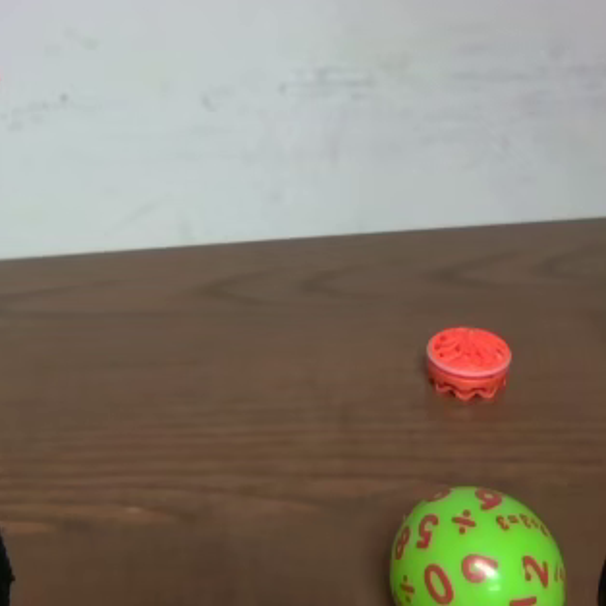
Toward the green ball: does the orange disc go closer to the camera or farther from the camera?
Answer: Closer
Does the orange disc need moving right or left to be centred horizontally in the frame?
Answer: Left
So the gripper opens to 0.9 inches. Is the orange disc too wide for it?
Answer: Yep
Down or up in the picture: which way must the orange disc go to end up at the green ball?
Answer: Down
